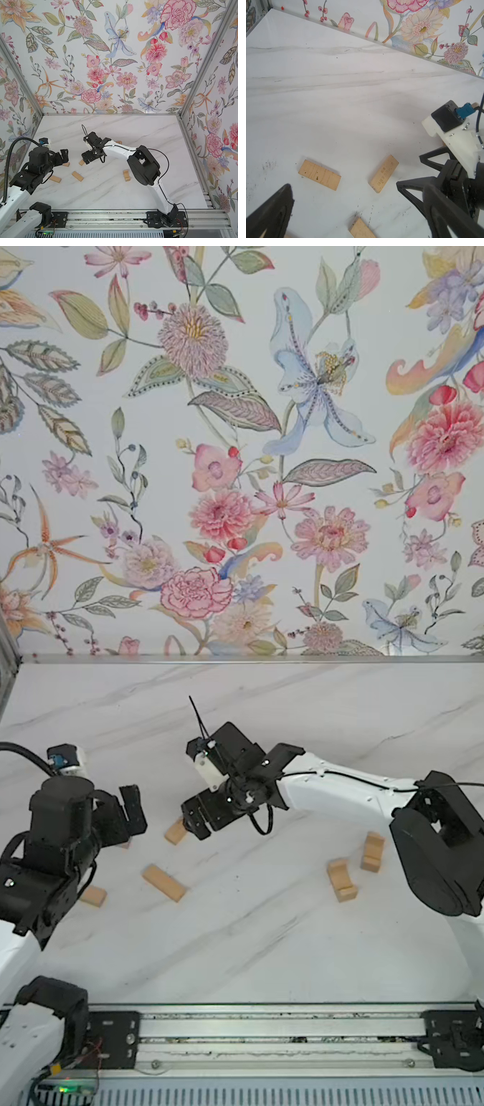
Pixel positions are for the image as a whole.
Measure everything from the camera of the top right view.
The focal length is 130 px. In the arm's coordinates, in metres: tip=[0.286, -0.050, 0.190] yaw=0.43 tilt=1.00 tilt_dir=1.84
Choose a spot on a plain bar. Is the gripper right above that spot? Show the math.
Plain bar: pixel (319, 177)
Spot straight below the gripper: (333, 195)
Gap right in the picture ≈ -0.028 m
Gap up in the picture ≈ 0.026 m
Picture right, in the arm's axes = (cos(yaw), sin(yaw)) = (cos(0.43), sin(0.43)) = (0.909, 0.417)
Picture up, in the arm's axes = (-sin(yaw), cos(yaw)) = (-0.417, 0.909)
Move = gap right × picture right + gap up × picture up = -0.028 × (0.909, 0.417) + 0.026 × (-0.417, 0.909) = (-0.036, 0.012) m
Goal = tip + move = (0.286, -0.050) + (-0.036, 0.012) = (0.250, -0.038) m
Distance to move = √((-0.036)² + 0.012²) = 0.038 m
Lined up (within 0.02 m)? 0.038 ≥ 0.02, so no
